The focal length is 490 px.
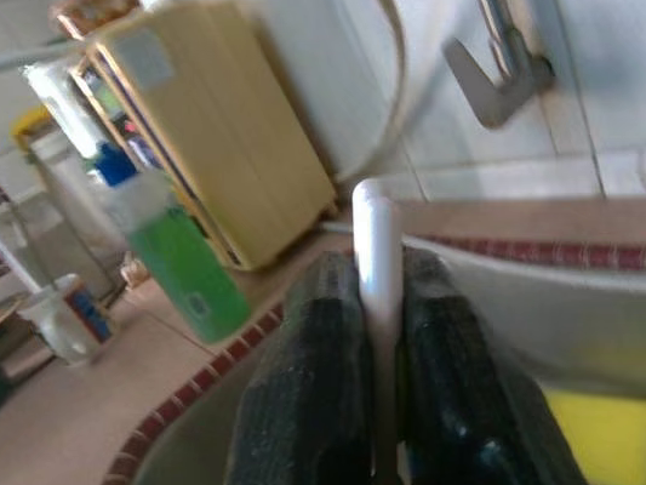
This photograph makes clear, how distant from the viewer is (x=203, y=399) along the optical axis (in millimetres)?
437

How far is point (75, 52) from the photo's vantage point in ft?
1.646

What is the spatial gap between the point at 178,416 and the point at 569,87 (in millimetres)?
406

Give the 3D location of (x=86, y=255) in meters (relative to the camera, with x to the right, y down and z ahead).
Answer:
(-0.386, 0.021, 0.805)

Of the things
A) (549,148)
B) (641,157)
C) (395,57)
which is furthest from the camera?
(395,57)

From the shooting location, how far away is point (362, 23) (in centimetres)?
44.7

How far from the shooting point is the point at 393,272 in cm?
7.6

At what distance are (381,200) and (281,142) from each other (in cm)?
50.0

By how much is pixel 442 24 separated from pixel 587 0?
0.362 feet

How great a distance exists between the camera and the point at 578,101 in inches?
13.43

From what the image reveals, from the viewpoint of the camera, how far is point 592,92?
33.1 cm

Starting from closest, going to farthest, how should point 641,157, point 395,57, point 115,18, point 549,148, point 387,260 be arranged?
point 387,260
point 641,157
point 549,148
point 395,57
point 115,18

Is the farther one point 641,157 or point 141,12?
point 141,12

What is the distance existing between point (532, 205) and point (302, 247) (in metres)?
0.258

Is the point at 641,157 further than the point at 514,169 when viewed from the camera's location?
No

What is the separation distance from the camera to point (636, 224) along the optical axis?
0.333 meters

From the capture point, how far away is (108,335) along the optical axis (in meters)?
0.604

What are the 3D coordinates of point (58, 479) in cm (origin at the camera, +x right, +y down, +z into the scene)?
(-20.3, 18.2, 37.7)

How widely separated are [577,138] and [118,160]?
37.8cm

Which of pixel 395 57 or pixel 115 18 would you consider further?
pixel 115 18

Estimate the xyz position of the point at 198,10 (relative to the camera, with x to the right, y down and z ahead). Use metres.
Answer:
(-0.126, -0.235, 0.496)

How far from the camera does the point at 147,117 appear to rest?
0.477 meters

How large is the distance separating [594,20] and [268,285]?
0.370 metres
